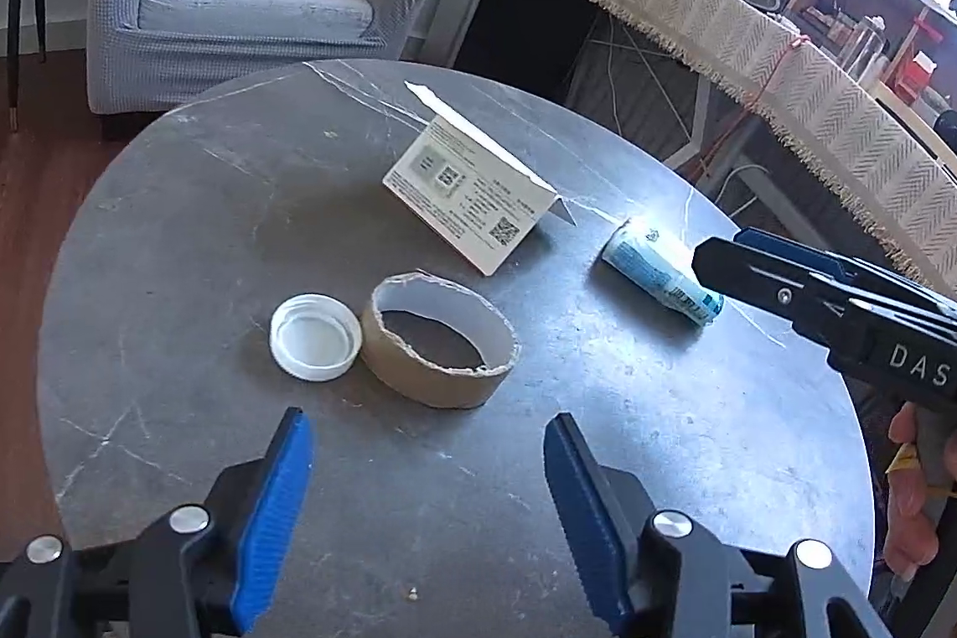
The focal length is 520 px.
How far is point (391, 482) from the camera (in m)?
0.15
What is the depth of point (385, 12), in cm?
95.5
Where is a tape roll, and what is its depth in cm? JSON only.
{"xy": [442, 300], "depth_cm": 19.5}
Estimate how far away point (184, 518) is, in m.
0.07
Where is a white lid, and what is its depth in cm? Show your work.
Pixel: (316, 334)
Edges: (270, 337), (361, 337)
Size in the image = 361 − 270 = 91 px
Actual size ≈ 3.2 cm
Distance = focal length × actual size ÷ size in the image = 520 × 3.2 ÷ 91 = 18.3 cm
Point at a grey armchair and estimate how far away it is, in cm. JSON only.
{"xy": [158, 50], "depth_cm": 79.6}
